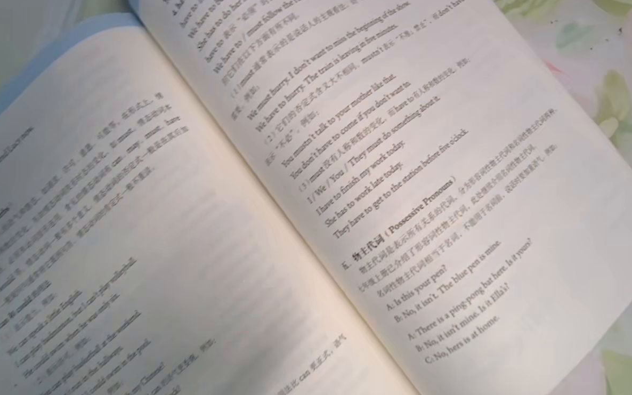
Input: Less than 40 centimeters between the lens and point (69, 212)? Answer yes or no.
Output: yes
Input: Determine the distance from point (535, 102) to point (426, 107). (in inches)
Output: 2.7
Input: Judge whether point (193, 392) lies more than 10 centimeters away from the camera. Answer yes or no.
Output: yes
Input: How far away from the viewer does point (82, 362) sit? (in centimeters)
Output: 17.3
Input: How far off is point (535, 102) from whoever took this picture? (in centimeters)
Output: 20.5
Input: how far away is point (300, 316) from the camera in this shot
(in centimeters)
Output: 17.9
